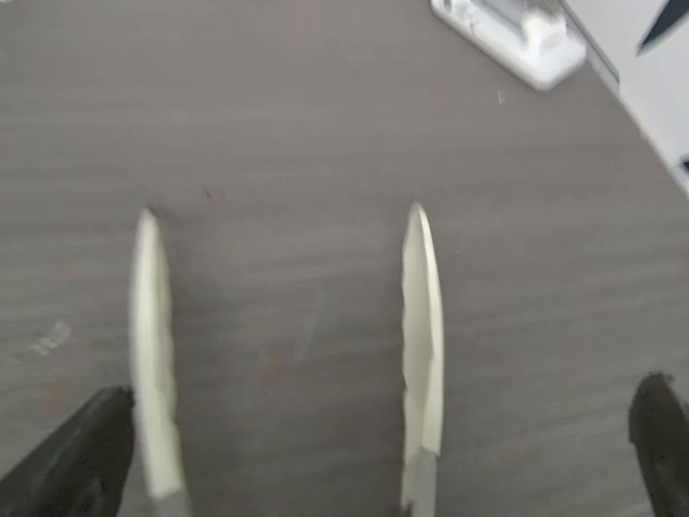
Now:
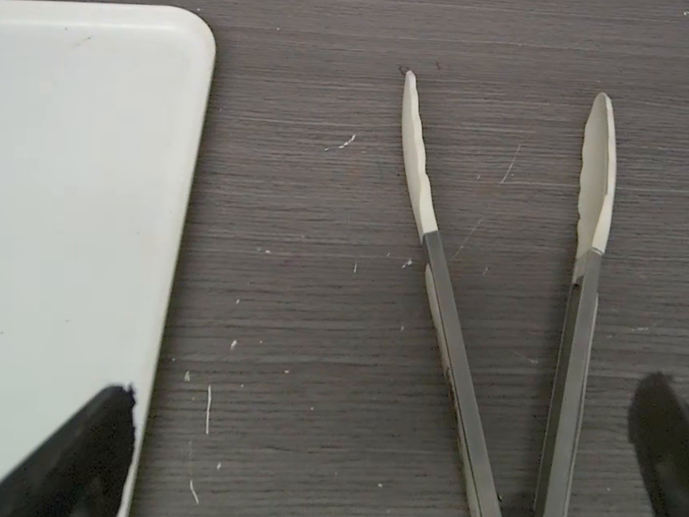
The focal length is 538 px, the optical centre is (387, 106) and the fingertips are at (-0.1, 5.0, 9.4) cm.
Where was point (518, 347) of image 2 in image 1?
out of view
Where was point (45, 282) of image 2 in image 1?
out of view
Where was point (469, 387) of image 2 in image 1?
out of view
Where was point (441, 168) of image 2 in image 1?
[209, 353]
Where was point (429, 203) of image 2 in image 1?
[169, 436]
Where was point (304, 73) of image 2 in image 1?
out of view
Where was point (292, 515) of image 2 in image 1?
out of view
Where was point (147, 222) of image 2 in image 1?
out of view
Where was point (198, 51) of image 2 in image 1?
out of view
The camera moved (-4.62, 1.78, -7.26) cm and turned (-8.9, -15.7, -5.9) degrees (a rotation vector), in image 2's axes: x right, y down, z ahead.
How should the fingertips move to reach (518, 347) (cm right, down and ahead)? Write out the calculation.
In image 1: out of view, so can't triangulate
Depth ≈ 24.8 cm
Right of the camera ≈ 6.1 cm
Down from the camera ≈ 10.4 cm
From the fingertips = (right, down, depth) - fingertips = (6.1, 10.4, 24.8) - (-0.1, 5.0, 9.4) = (6.2, 5.4, 15.4) cm
Would the fingertips close on that exact spot? no
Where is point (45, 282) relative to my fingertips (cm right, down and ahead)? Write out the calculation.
In image 1: out of view, so can't triangulate
Depth ≈ 24.3 cm
Right of the camera ≈ -15.4 cm
Down from the camera ≈ 7.4 cm
From the fingertips = (right, down, depth) - fingertips = (-15.4, 7.4, 24.3) - (-0.1, 5.0, 9.4) = (-15.3, 2.4, 14.9) cm
Would the fingertips close on that exact spot? no
